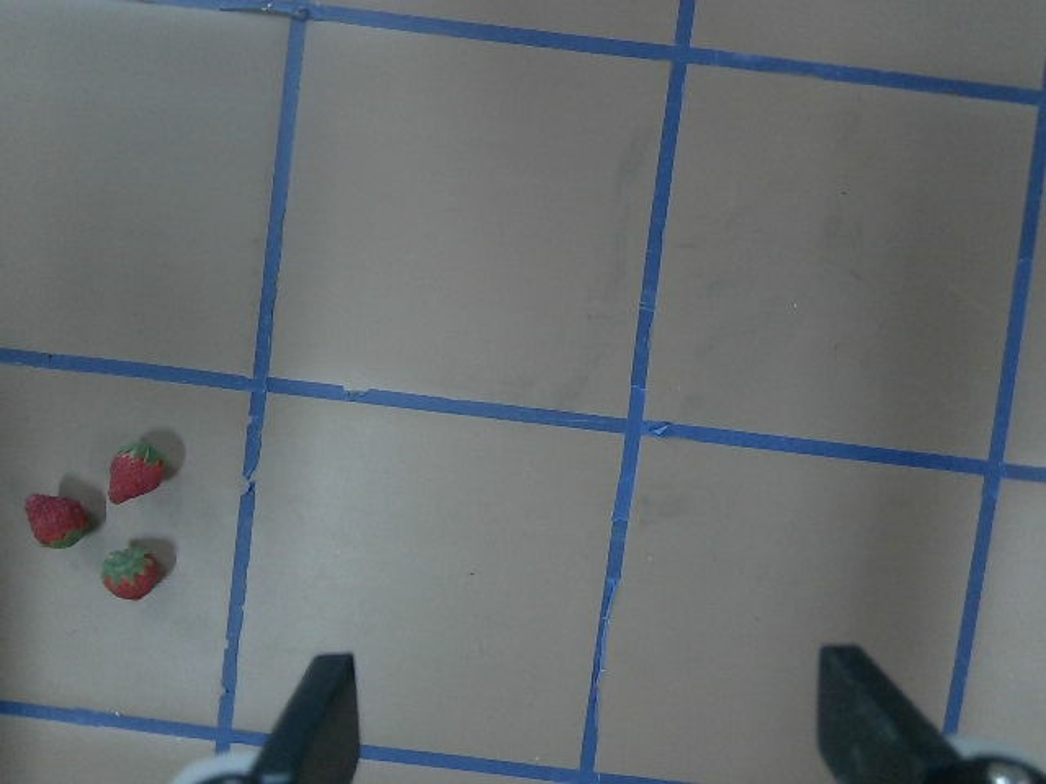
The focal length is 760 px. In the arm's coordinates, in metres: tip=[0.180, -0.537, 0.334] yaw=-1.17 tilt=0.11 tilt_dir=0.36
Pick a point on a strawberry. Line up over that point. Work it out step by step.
Strawberry: at (59, 521)
Spot straight below the gripper: (548, 485)
Offset right in the image ≈ -0.304 m
Offset up in the image ≈ -0.013 m
Image right, in the arm's axes = (cos(yaw), sin(yaw)) = (cos(-1.17), sin(-1.17)) = (0.390, -0.921)
Image up, in the arm's axes = (-sin(yaw), cos(yaw)) = (0.921, 0.390)
Move = offset right * image right + offset up * image up = -0.304 * (0.390, -0.921) + (-0.013) * (0.921, 0.390) = (-0.131, 0.275) m
Goal = tip + move = (0.180, -0.537) + (-0.131, 0.275) = (0.049, -0.262) m
Length of the move = sqrt((-0.131)^2 + 0.275^2) = 0.305 m
Lined up already (within 0.02 m)? 0.305 >= 0.02, so no
